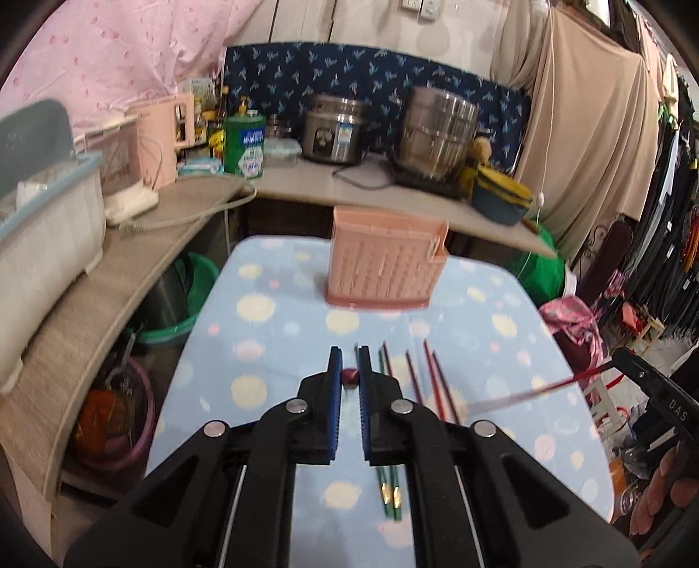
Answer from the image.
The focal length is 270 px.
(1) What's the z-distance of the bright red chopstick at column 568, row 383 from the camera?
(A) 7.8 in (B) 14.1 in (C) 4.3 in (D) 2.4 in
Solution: B
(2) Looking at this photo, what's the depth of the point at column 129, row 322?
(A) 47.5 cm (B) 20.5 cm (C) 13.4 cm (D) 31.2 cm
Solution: A
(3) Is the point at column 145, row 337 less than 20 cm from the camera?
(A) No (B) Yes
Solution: A
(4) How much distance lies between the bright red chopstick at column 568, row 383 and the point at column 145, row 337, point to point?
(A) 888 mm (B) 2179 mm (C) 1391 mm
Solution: A
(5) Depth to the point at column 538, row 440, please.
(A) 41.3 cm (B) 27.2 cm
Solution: B
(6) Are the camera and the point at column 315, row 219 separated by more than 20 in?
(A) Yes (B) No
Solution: A
